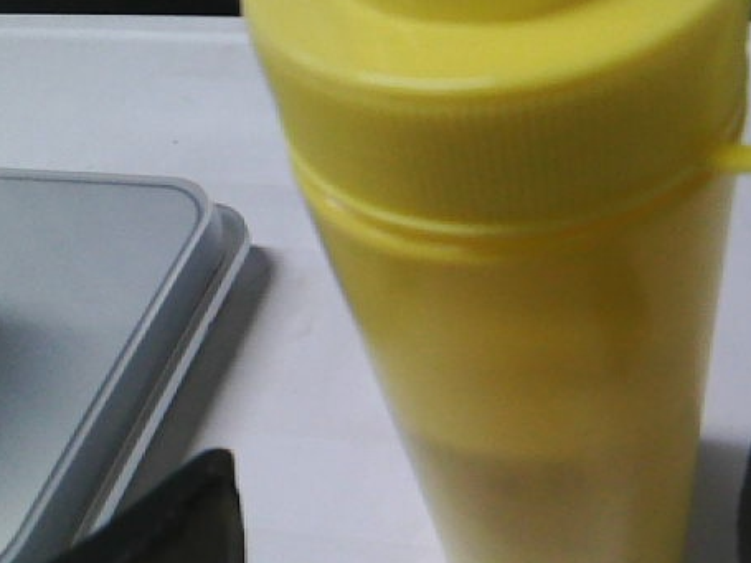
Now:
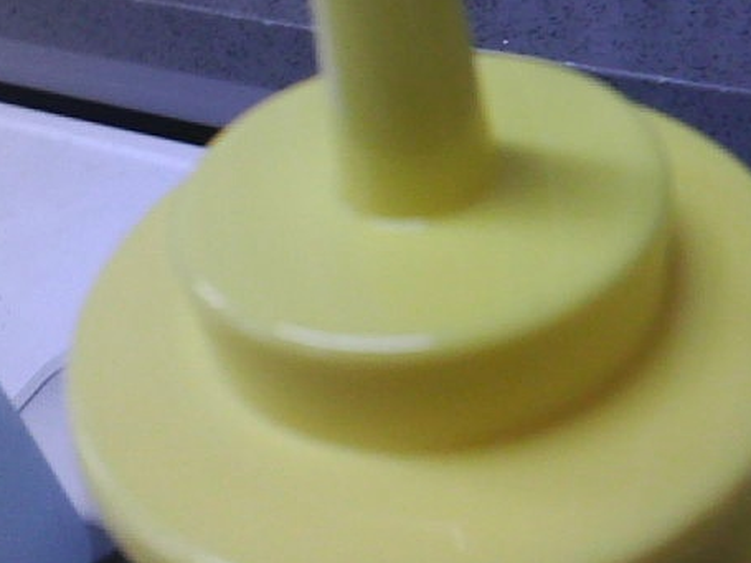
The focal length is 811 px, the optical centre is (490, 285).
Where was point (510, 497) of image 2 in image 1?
moved
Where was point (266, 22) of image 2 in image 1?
out of view
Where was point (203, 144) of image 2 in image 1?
[20, 15]
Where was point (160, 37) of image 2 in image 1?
out of view
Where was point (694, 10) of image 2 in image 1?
out of view
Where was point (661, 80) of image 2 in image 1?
out of view
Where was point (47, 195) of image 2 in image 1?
out of view
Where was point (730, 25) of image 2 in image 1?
out of view
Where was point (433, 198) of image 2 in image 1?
out of view
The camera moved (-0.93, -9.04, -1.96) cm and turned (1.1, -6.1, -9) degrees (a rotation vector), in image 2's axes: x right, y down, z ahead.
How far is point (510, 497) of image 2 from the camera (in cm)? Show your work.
Same point in image 1: it moved, so can't triangulate
Depth by eye ≈ 5.7 cm
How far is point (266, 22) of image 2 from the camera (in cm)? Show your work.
Same point in image 1: out of view, so can't triangulate
Depth by eye ≈ 39.3 cm
